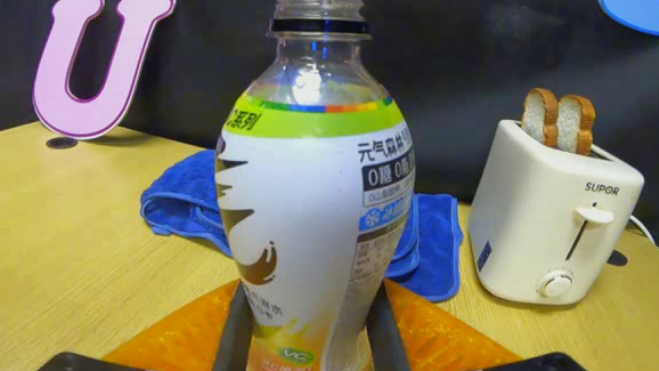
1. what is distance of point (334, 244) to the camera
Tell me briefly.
In this image, the depth of point (334, 244) is roughly 8.9 centimeters.
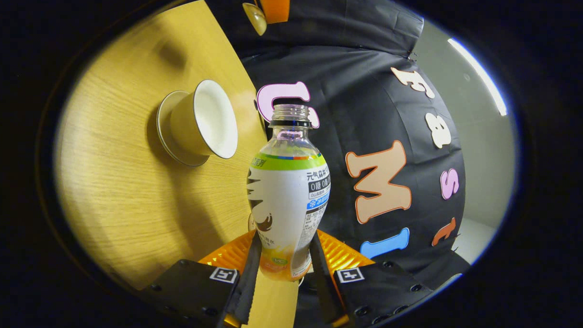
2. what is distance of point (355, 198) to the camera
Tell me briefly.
In this image, the depth of point (355, 198) is roughly 62.4 centimeters.
